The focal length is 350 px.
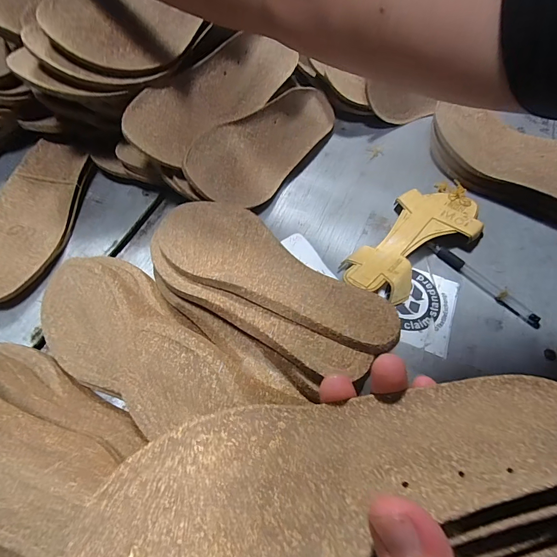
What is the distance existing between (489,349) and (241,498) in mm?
274

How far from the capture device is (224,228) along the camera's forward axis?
0.302 meters

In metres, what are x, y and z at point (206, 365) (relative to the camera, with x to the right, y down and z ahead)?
(-0.050, 0.060, 0.240)

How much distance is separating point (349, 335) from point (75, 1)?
35.6 centimetres

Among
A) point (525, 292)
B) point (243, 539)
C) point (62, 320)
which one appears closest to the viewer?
point (243, 539)

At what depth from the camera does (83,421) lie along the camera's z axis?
260mm

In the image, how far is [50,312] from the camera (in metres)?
0.301

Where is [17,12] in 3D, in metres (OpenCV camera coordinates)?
(-0.230, -0.234, 0.307)

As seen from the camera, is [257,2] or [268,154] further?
[268,154]

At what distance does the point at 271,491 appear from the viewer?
165mm

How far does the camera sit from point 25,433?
216 mm

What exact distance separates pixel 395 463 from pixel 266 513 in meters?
0.062

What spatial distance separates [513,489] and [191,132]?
0.360m

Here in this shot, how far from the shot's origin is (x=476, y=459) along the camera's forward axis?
15.2cm

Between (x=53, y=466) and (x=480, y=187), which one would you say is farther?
(x=480, y=187)

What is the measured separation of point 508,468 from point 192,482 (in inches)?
5.47

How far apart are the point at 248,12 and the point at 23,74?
19.8 cm

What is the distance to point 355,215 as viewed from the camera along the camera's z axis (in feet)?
1.350

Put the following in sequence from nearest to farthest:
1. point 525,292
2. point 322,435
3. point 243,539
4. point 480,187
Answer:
point 243,539, point 322,435, point 525,292, point 480,187

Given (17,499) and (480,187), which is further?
(480,187)

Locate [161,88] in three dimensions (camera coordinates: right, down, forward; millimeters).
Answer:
(-114, -184, 339)

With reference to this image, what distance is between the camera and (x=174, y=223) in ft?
1.047

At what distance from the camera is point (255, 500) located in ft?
0.529
